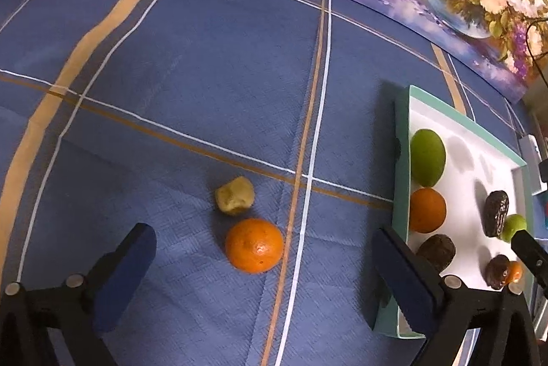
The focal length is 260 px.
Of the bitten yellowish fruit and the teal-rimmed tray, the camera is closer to the bitten yellowish fruit.
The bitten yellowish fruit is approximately 2.6 cm in width.
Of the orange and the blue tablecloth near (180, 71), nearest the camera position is the orange.
